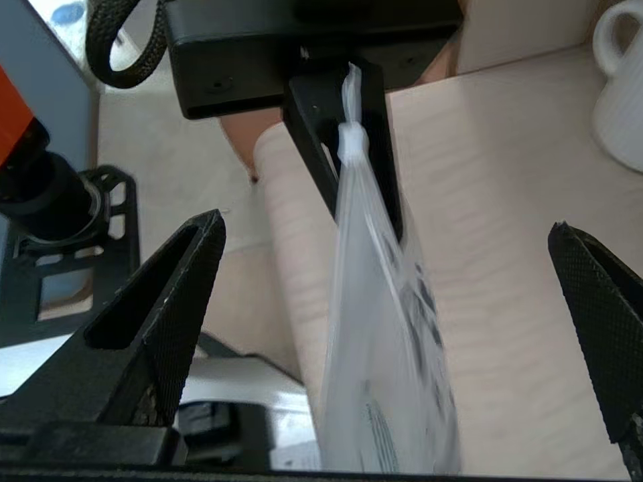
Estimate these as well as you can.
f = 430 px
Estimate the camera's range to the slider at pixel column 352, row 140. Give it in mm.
139
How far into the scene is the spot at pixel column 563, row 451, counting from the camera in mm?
234
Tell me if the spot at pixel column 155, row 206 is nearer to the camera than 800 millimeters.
no
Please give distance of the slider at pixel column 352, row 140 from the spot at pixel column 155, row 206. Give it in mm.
1353
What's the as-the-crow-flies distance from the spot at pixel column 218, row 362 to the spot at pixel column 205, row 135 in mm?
907
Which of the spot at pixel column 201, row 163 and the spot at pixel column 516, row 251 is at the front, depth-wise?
spot at pixel column 516, row 251
